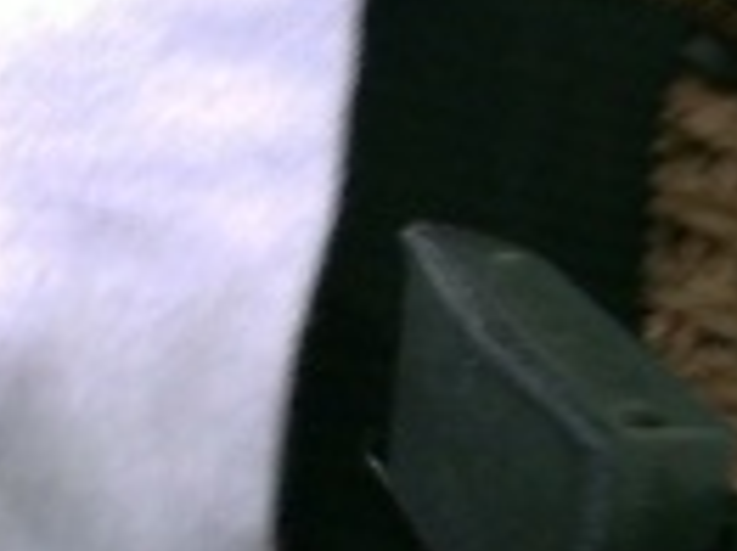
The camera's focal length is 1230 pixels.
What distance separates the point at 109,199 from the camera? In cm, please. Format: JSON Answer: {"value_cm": 11.0}
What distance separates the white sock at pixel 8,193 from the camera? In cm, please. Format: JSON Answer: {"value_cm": 10.3}
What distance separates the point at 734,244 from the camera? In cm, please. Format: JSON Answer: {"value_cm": 16.1}
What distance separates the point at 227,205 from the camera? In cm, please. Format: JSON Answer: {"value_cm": 10.9}
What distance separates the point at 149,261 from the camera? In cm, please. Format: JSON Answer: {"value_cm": 10.9}
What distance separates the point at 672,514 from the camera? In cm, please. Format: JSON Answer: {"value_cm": 7.4}
